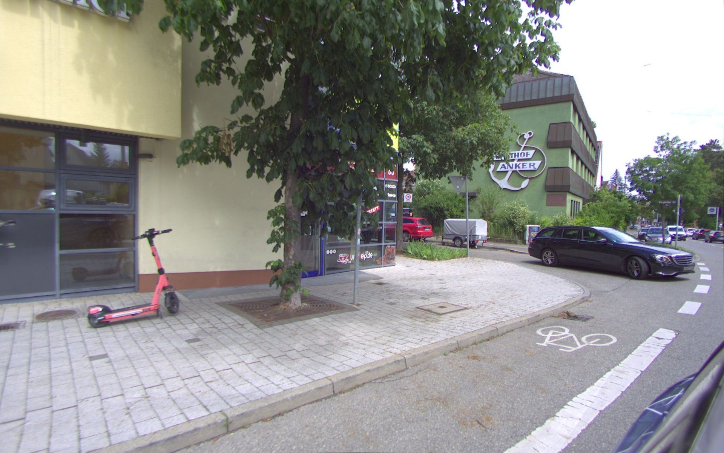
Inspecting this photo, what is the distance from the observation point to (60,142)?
20.0ft

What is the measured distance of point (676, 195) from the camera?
24.2m

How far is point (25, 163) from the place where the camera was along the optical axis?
22.9 ft

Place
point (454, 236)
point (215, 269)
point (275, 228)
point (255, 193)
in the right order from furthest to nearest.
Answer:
point (454, 236), point (255, 193), point (215, 269), point (275, 228)

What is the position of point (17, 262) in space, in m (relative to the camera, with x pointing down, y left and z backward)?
(0.60, 5.29, -5.83)

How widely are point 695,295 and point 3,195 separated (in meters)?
14.1

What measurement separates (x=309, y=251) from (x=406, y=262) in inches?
130

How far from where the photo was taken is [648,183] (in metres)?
23.2

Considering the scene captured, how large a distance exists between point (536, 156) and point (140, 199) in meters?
25.3

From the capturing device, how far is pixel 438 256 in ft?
45.6

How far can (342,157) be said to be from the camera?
5443 mm

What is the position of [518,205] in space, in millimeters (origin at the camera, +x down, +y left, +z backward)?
(-968, -9898, -23010)

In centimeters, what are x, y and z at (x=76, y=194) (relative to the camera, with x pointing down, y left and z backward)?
(-63, 658, -878)

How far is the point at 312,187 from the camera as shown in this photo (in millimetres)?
6042

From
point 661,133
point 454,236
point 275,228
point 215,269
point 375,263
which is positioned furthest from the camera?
point 661,133

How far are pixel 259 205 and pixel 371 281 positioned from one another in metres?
3.28

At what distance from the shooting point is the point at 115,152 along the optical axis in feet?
26.6

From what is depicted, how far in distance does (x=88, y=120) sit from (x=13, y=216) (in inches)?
74.5

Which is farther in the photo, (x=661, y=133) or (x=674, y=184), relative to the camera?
(x=661, y=133)

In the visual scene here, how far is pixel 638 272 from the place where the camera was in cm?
1095

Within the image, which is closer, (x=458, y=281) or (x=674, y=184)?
(x=458, y=281)

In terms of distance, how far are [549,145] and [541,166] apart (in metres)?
1.42

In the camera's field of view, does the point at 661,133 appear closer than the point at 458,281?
No
